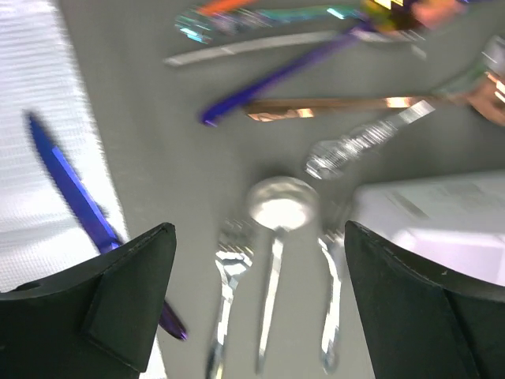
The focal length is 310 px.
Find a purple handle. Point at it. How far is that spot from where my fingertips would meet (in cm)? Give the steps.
Where the fingertips would meet: pixel (258, 229), depth ≈ 14.9 cm
Purple handle: pixel (241, 98), depth ≈ 20.0 cm
Ahead = object depth − fingertip depth = 20.0 − 14.9 = 5.1 cm
Right of the fingertips ≈ -1.1 cm
Down from the fingertips ≈ -7.9 cm
Distance = √(ahead² + right² + down²) = √(5.1² + (-1.1)² + (-7.9)²) = 9.5 cm
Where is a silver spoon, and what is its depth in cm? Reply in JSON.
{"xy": [281, 201], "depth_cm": 21.9}
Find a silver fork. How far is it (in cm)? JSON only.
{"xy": [233, 256], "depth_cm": 25.1}
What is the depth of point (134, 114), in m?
0.21
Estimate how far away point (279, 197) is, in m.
0.22
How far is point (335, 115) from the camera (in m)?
0.21
